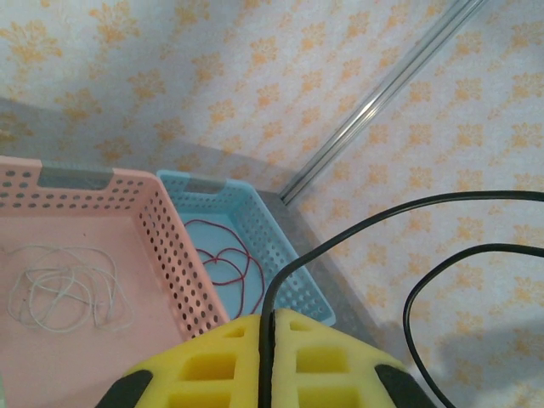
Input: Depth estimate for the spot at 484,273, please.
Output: 63.5 centimeters
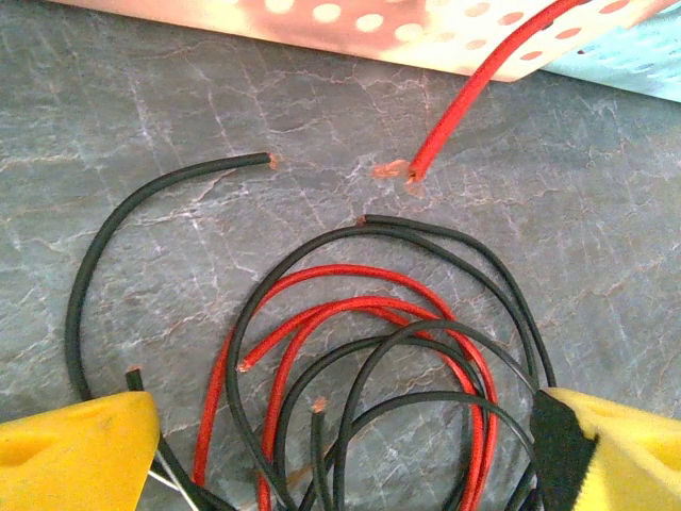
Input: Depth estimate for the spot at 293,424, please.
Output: 12.5 centimeters
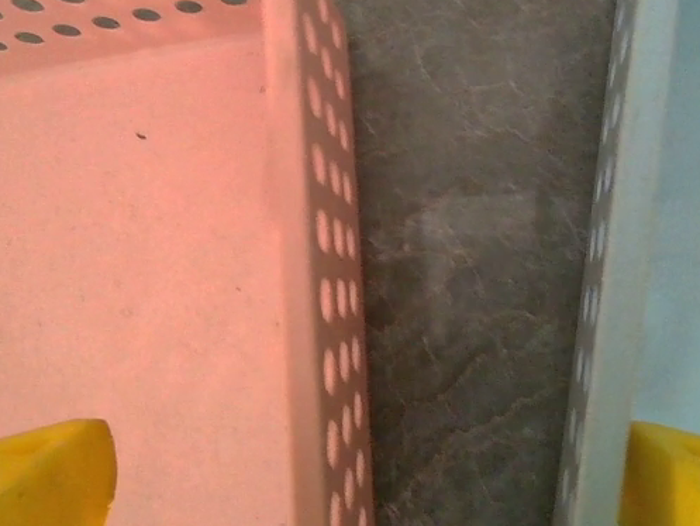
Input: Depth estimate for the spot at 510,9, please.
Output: 16.1 centimeters
